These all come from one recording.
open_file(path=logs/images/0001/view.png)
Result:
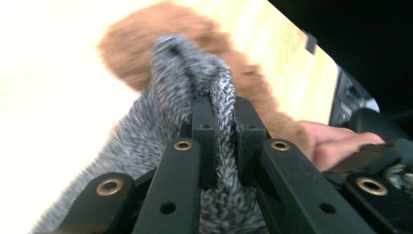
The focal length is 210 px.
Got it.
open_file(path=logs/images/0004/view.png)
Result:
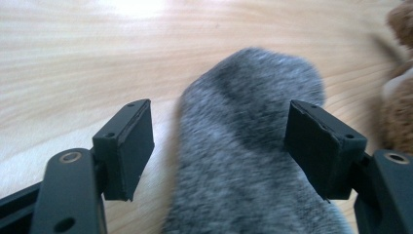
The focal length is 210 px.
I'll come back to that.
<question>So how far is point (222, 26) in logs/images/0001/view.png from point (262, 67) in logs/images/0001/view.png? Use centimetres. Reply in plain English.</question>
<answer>About 8.4 cm apart.</answer>
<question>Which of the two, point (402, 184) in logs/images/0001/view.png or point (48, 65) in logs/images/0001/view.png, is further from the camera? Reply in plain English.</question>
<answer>point (48, 65) in logs/images/0001/view.png</answer>
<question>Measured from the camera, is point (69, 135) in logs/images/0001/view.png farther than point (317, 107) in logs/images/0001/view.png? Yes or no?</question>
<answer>No.</answer>
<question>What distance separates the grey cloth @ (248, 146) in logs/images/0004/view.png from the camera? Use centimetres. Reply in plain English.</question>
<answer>Close to 14.1 cm.</answer>
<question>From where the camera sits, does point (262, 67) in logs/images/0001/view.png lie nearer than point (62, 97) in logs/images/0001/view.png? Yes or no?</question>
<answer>No.</answer>
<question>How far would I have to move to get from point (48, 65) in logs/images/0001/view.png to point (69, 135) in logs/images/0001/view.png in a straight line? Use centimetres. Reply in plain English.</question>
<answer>Looks like 7.0 cm.</answer>
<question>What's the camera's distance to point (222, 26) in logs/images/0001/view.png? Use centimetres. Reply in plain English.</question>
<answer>Maybe 31.1 cm.</answer>
